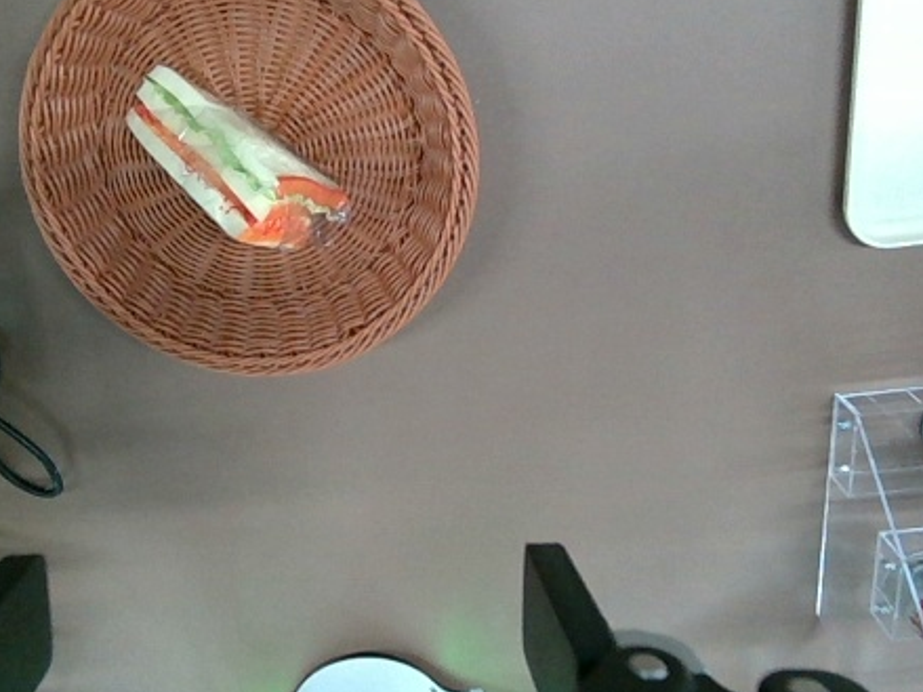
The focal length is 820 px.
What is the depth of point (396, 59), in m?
0.529
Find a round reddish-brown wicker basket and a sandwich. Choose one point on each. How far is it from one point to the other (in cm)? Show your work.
Round reddish-brown wicker basket: at (356, 318), depth ≈ 57.3 cm
Sandwich: at (236, 160), depth ≈ 48.7 cm
Offset across the image ≈ 11.9 cm
Depth offset = 57.3 - 48.7 = 8.6 cm
Straight-line distance = √(offset across the image² + depth offset²) = √(11.9² + 8.6²) = 14.7 cm
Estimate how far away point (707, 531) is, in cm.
67.8
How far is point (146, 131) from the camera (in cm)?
53.6
